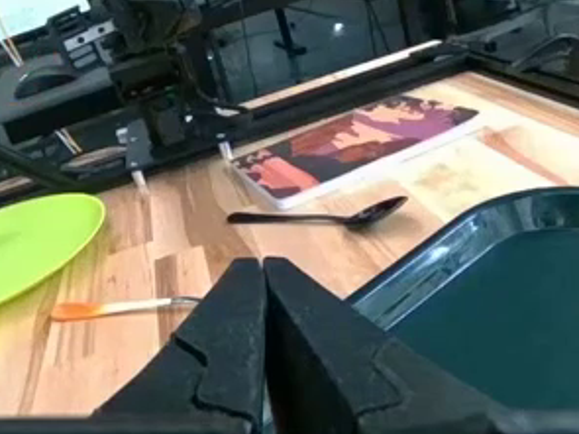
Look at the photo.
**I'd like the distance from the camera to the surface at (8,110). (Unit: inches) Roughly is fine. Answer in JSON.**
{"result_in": 43}

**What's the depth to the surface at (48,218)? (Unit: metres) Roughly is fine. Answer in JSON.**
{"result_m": 0.68}

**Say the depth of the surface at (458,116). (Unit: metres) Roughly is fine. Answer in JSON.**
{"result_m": 0.65}

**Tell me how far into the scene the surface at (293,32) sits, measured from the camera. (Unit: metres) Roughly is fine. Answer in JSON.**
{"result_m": 3.41}

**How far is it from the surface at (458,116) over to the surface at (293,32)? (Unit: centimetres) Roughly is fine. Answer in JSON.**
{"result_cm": 290}

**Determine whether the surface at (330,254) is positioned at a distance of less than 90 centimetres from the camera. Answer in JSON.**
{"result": true}

